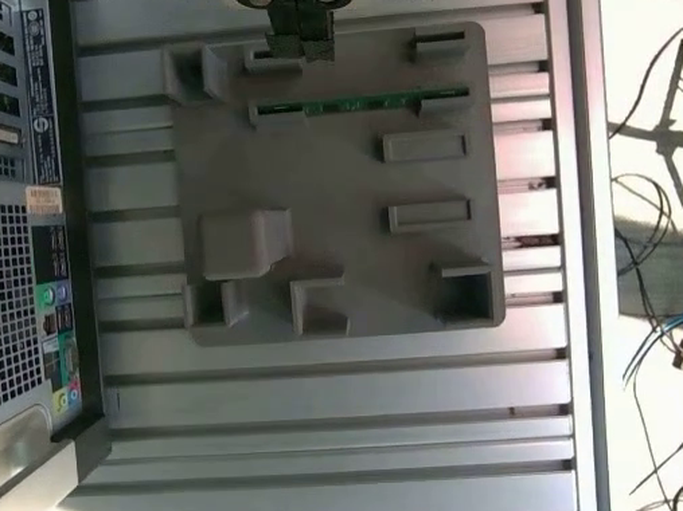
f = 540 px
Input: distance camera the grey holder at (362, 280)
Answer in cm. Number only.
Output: 36.5
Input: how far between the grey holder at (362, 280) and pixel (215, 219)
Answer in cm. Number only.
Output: 15.6
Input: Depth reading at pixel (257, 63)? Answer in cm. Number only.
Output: 33.7
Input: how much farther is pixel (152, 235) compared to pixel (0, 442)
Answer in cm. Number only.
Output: 8.3
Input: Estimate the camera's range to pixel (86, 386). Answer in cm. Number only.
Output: 36.6
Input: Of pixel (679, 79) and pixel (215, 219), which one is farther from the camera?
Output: pixel (679, 79)
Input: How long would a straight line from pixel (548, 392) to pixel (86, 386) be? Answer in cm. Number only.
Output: 32.0
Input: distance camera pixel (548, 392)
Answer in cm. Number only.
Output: 37.4
